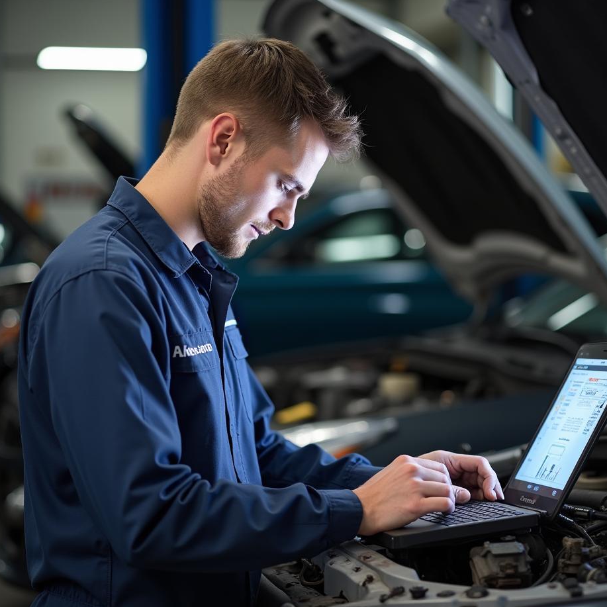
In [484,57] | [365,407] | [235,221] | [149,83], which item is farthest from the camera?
[484,57]

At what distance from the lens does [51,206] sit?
12455 millimetres

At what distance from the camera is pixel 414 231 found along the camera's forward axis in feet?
19.2

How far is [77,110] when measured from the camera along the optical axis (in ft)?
13.3

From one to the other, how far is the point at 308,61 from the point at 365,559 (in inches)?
30.3

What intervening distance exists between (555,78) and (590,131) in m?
0.14

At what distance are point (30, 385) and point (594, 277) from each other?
6.46ft

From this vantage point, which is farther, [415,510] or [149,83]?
[149,83]

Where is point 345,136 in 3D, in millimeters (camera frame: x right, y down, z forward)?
(67, -266, 1469)

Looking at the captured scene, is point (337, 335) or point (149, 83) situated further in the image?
point (337, 335)

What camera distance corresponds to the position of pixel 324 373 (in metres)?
3.55

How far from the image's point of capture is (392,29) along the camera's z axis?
270 cm

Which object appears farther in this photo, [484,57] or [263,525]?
[484,57]

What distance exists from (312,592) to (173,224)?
61 centimetres

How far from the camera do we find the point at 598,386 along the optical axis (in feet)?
5.20

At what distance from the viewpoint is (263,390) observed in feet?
5.77

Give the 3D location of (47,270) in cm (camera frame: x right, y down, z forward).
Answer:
(-36, -5, 129)

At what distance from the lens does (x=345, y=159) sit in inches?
62.2

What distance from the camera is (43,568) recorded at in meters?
1.33

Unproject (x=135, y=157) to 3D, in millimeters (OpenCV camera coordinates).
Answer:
(-2137, -1851, 11778)

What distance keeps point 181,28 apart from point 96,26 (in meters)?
8.71

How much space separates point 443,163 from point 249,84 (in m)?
1.92

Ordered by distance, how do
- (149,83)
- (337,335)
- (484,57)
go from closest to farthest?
(149,83) < (337,335) < (484,57)
